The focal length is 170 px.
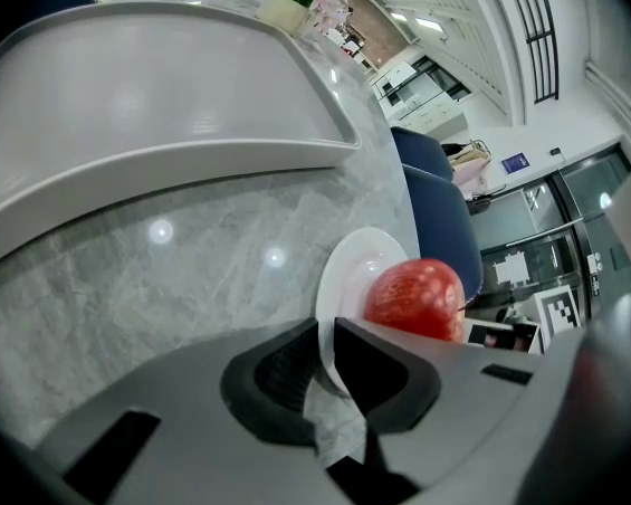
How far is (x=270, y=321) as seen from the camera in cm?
10.5

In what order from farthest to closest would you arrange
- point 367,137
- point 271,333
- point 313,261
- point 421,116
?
point 421,116, point 367,137, point 313,261, point 271,333

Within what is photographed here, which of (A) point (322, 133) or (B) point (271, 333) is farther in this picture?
(A) point (322, 133)

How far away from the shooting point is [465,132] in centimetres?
212.1

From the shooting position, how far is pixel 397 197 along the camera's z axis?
26.4 centimetres

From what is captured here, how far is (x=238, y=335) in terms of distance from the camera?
0.302 feet

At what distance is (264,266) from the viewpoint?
11.1 cm

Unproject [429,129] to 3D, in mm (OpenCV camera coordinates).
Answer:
(2259, -2441, 2416)

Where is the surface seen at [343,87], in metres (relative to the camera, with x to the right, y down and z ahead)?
(0.060, -0.383, 0.285)

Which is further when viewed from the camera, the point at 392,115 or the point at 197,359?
the point at 392,115

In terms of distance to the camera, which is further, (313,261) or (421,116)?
(421,116)

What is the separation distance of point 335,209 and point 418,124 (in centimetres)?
420.8

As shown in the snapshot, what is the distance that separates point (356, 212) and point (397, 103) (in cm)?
530.0

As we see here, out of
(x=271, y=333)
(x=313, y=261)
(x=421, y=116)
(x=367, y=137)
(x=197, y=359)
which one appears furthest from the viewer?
(x=421, y=116)

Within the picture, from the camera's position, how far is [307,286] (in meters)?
0.129

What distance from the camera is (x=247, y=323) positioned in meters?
0.097

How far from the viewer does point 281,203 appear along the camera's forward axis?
12.9 cm

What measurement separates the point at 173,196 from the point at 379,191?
0.240 m

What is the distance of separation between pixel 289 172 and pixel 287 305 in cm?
11.2

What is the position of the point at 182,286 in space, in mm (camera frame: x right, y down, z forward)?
(-74, 20, 80)

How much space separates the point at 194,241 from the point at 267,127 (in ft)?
0.374

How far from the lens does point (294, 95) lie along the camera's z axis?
0.503ft

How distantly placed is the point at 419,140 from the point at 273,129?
2.617ft
